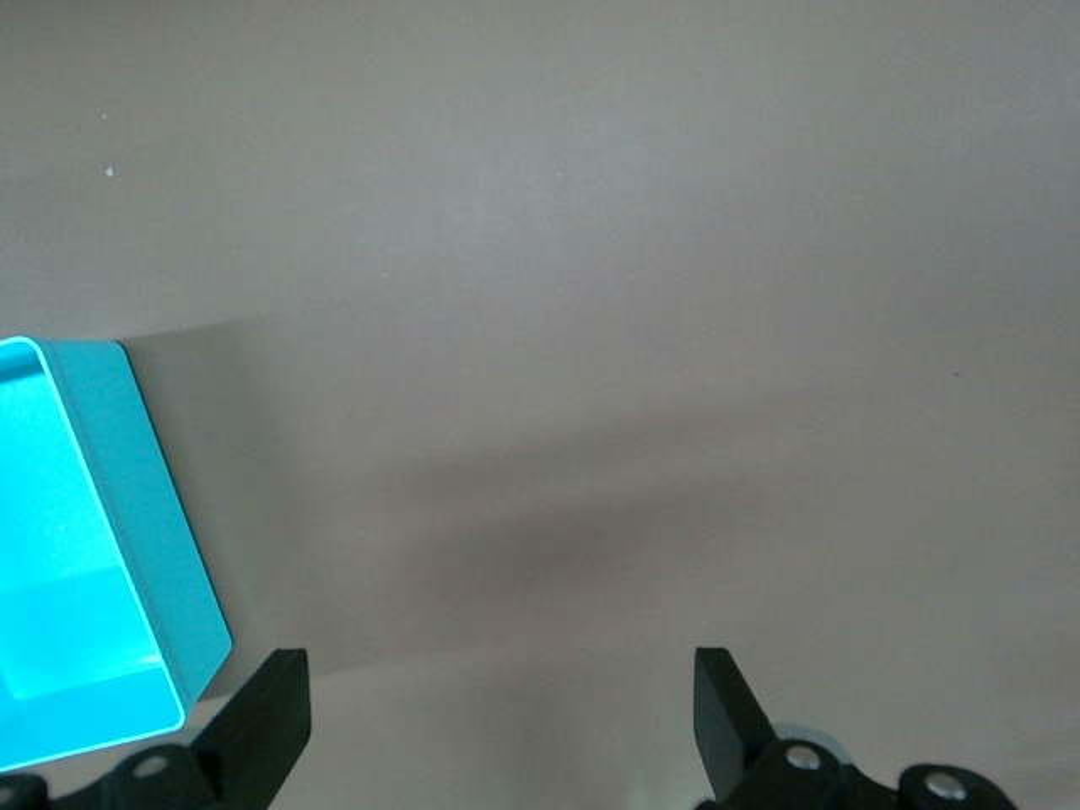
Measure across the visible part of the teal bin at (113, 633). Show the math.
Actual size ~ 33.4 cm
Edge pixels: (115, 343), (115, 743)
Apparent size = 743 - 343 = 400 px
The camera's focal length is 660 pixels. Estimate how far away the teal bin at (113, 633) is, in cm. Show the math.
Depth = focal length * actual size / apparent size = 660 * 33.4 / 400 = 55.1 cm
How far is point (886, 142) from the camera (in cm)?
51.4
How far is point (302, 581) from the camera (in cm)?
59.7
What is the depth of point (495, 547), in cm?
58.7
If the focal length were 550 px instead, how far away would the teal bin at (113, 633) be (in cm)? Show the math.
Depth = focal length * actual size / apparent size = 550 * 33.4 / 400 = 45.9 cm
